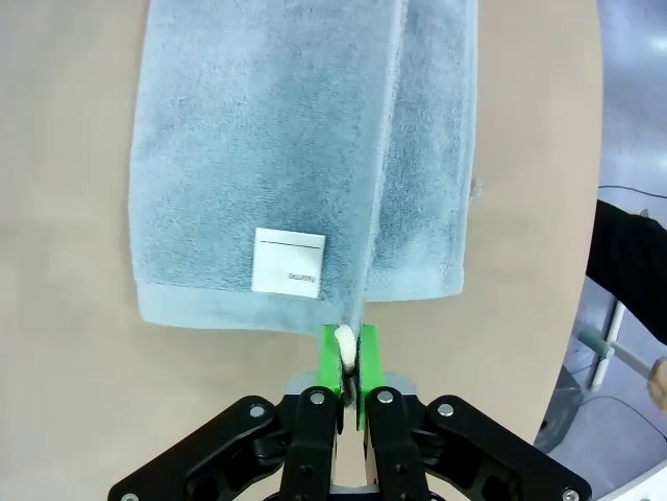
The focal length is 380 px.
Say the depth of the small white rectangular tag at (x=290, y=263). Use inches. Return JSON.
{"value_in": 7.6}

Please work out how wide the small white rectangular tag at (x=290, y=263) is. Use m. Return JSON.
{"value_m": 0.035}

